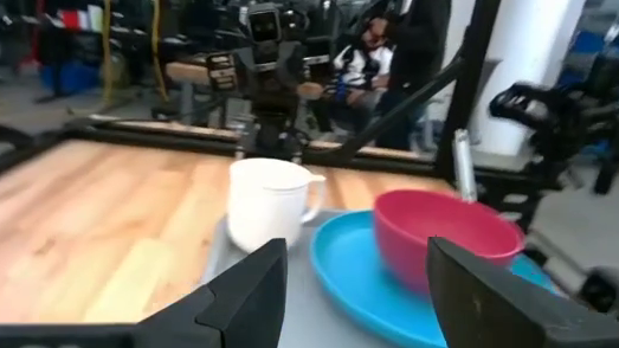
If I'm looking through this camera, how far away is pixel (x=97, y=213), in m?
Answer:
0.476 meters
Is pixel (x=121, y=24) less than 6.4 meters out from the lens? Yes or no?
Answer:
yes
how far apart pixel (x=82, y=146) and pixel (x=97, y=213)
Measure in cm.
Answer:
27.9 centimeters
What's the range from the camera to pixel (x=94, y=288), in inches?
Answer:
13.7 inches
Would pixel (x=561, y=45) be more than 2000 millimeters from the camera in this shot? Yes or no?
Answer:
yes
